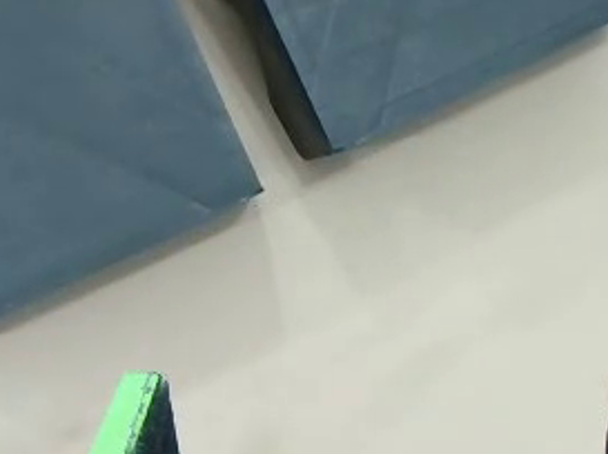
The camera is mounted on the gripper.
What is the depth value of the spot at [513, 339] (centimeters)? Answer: 43.7
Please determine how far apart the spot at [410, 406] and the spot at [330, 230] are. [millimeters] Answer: 106
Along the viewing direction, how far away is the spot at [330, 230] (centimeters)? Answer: 44.2
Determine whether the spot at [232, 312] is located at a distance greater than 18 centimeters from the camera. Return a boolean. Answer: True
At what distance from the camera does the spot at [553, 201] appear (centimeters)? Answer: 45.3
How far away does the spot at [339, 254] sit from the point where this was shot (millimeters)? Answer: 440
